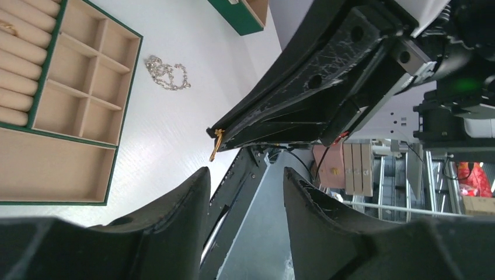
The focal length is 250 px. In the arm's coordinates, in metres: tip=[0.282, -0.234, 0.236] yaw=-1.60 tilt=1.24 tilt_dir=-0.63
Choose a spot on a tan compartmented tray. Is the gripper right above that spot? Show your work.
Tan compartmented tray: pixel (83, 100)
Where the gripper would land: (69, 160)
Offset right in the picture ≈ 0.008 m
Offset up in the picture ≈ 0.065 m
Picture right, in the arm's axes = (cos(yaw), sin(yaw)) = (cos(-1.60), sin(-1.60)) = (-0.029, -1.000)
Picture up, in the arm's axes = (-sin(yaw), cos(yaw)) = (1.000, -0.029)
Move = offset right × picture right + offset up × picture up = 0.008 × (-0.029, -1.000) + 0.065 × (1.000, -0.029) = (0.065, -0.010) m
Goal = tip + move = (0.282, -0.234) + (0.065, -0.010) = (0.347, -0.244) m
Length of the move = √(0.065² + (-0.010)²) = 0.066 m
Lined up (within 0.02 m)? 0.066 ≥ 0.02, so no
